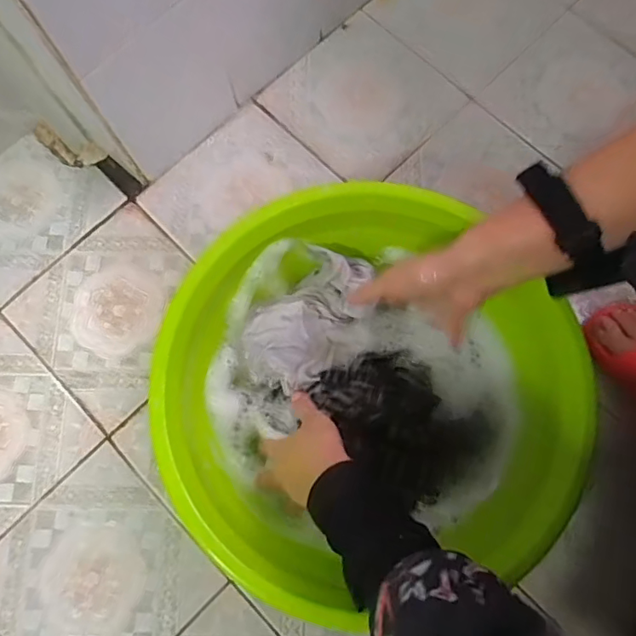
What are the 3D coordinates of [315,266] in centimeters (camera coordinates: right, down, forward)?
(-0.3, -5.7, 57.1)

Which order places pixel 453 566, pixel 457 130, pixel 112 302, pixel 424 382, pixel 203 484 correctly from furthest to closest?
pixel 457 130 → pixel 112 302 → pixel 424 382 → pixel 203 484 → pixel 453 566

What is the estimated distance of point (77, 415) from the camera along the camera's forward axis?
1.893 ft

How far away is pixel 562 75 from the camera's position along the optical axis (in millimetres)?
713

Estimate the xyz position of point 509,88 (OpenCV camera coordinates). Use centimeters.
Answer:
(26.1, -31.2, 70.2)

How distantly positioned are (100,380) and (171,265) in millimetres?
154

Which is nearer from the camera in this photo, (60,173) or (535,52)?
(60,173)

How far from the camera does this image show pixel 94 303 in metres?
0.606

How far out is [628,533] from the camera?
0.504 m

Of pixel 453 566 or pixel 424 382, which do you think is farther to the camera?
pixel 424 382

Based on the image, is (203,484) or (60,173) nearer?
(203,484)

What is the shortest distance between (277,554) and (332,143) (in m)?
0.484

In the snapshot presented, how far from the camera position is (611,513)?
0.518 metres

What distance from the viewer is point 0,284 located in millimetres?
618

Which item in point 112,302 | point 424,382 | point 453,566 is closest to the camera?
point 453,566

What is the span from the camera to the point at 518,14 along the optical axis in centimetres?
72.9

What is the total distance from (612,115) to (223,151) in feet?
1.703

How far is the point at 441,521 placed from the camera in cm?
49.7

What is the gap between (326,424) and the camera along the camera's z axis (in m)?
0.453

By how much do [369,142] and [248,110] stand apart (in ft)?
0.542

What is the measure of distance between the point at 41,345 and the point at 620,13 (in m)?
0.891

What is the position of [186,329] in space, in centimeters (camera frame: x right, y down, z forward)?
(-11.6, 1.0, 45.4)

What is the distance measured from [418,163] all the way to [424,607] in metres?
0.517
